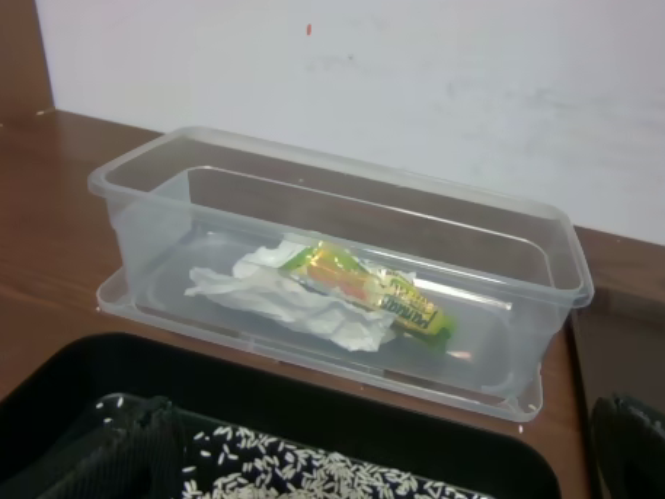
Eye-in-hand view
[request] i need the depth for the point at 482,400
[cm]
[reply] 31.9
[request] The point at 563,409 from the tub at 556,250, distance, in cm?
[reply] 11.4
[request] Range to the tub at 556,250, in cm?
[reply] 33.6
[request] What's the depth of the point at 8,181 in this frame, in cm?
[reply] 52.7
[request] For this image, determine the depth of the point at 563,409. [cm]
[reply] 31.8
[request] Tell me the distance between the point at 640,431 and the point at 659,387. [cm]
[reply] 34.9
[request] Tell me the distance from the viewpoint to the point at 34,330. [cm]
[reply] 34.7
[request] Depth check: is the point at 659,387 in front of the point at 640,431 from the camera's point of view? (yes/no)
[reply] no
